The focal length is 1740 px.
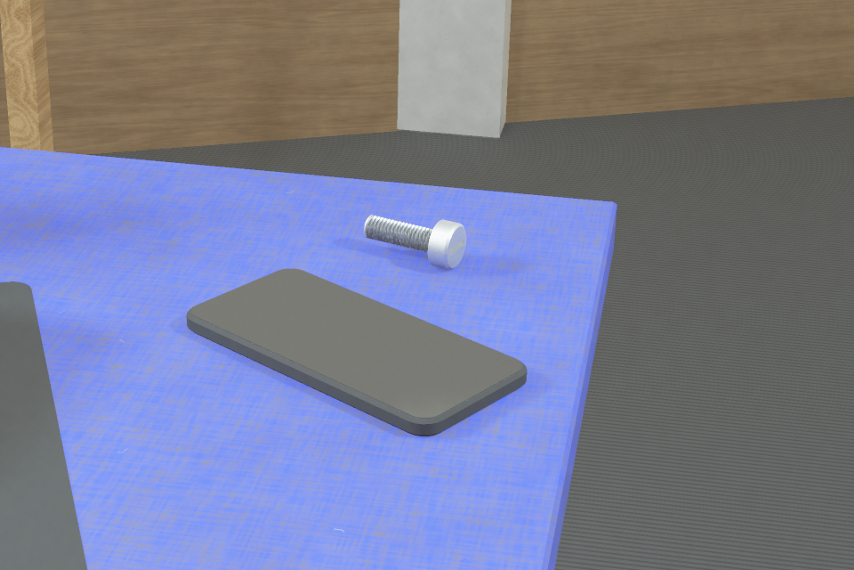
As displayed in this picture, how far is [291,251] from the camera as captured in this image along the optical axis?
848 millimetres

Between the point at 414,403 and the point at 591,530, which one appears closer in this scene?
the point at 414,403

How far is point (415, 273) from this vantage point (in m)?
0.829

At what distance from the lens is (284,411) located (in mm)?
706

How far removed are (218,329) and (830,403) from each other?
1.910 meters

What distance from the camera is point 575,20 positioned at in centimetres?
351.9

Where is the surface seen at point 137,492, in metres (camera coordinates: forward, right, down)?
(0.649, -0.108, 0.077)

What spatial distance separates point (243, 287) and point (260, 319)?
0.111ft

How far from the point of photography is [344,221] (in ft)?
2.898

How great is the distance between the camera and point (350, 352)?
0.737m

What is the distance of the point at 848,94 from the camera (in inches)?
148.62

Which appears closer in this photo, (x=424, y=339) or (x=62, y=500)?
(x=62, y=500)

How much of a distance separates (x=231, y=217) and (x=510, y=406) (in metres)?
0.231

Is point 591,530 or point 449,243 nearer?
point 449,243

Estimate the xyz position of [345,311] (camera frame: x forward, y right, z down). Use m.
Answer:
(0.772, -0.036, 0.012)

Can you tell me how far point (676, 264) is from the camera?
2.959 meters

